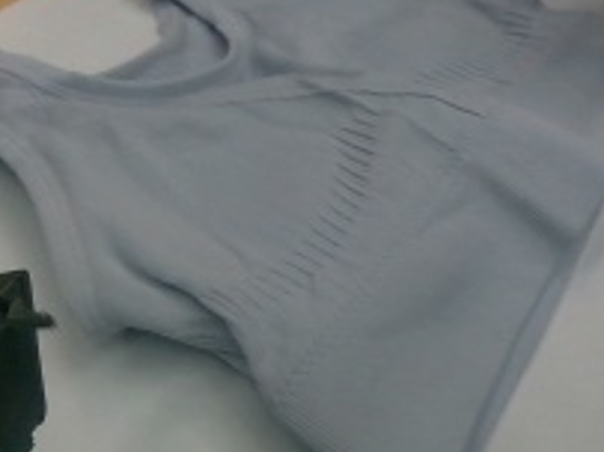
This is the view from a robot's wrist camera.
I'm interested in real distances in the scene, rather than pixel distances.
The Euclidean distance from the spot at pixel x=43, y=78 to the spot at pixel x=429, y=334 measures 22.1 centimeters.
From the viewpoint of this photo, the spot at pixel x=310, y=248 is 23.2 centimeters away.
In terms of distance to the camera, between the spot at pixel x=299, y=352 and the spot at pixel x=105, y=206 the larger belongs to the spot at pixel x=105, y=206.
